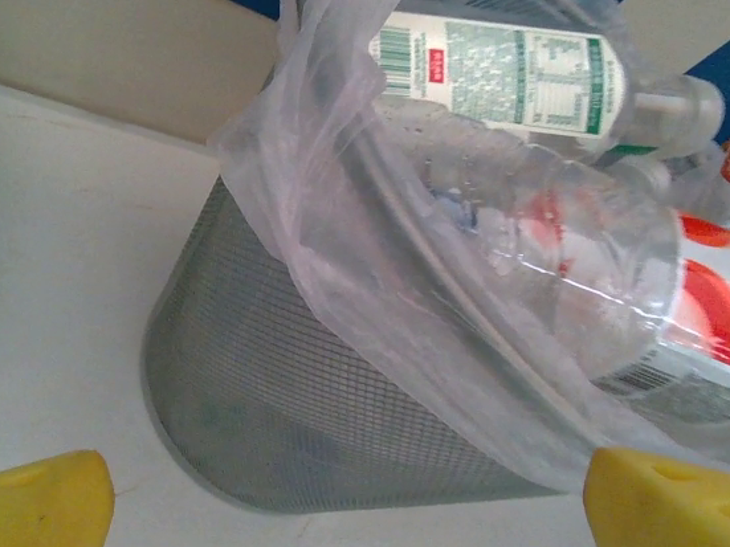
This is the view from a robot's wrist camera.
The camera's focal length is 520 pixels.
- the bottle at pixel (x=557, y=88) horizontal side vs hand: right
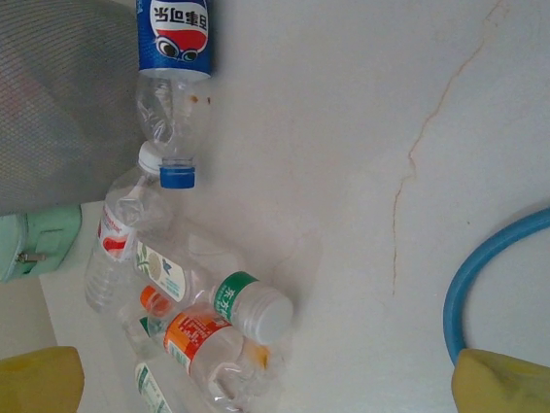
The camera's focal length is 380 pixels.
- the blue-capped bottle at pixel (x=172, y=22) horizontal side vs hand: left
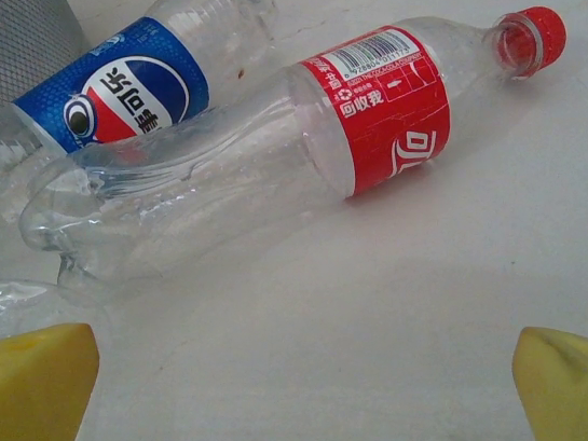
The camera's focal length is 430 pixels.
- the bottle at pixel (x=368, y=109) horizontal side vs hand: right
